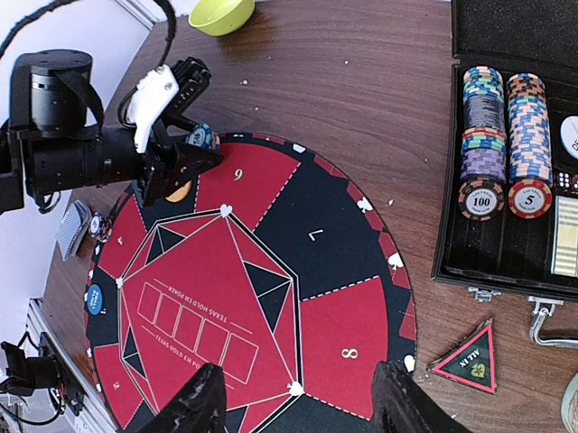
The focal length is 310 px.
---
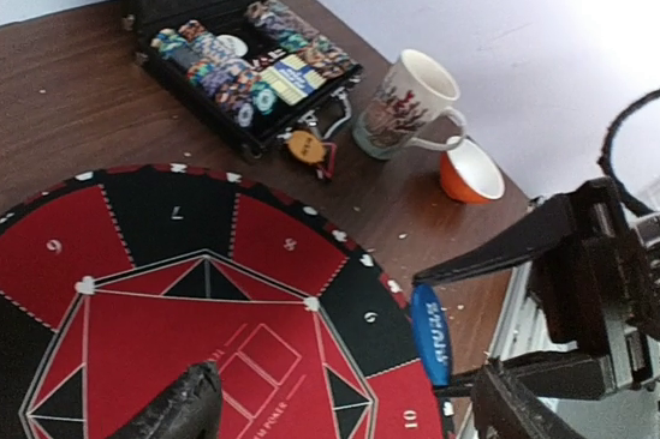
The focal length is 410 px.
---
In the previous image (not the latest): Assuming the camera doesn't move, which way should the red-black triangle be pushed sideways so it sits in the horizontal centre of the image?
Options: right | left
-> left
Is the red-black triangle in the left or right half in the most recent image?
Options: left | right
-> left
